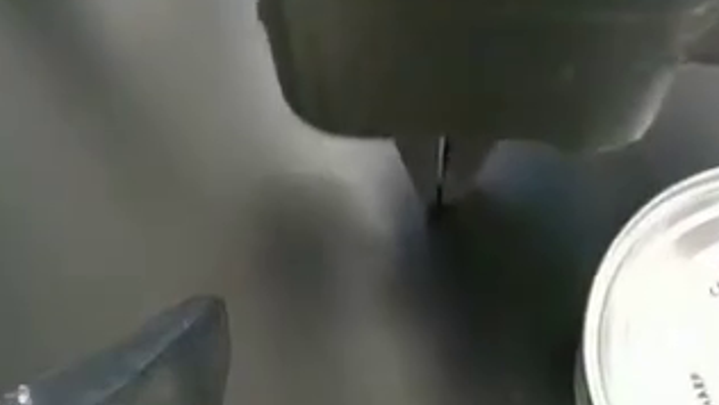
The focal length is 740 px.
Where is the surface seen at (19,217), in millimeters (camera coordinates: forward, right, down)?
(227, -99, 4)

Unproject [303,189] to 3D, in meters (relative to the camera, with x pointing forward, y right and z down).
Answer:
(0.215, -0.015, -0.004)

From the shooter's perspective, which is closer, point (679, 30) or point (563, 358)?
point (679, 30)

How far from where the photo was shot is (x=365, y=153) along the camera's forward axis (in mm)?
217

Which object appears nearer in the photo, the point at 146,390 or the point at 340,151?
the point at 146,390

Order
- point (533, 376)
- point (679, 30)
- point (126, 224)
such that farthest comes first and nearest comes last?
point (126, 224) > point (533, 376) > point (679, 30)

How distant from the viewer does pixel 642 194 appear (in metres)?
0.195

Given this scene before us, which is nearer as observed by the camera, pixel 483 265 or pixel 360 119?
pixel 360 119

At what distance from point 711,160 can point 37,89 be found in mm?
210

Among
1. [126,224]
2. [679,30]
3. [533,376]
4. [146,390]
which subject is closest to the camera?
[679,30]

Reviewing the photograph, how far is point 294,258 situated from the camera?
0.670 ft

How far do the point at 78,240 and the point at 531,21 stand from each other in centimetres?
18.5

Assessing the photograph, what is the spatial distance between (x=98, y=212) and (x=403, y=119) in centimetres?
16.8

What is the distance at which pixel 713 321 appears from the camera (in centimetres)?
16.2

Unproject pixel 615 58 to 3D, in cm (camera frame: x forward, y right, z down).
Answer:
(6.5, 2.3, -1.3)

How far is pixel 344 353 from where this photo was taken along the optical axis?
0.188 m

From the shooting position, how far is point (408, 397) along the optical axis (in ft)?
0.591

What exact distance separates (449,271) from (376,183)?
0.035 meters

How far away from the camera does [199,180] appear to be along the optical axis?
0.730 feet

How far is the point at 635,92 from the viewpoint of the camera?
2.70 inches

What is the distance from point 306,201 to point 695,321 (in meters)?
0.108

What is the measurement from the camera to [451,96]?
0.072 m

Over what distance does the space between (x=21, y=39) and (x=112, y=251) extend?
9.7cm
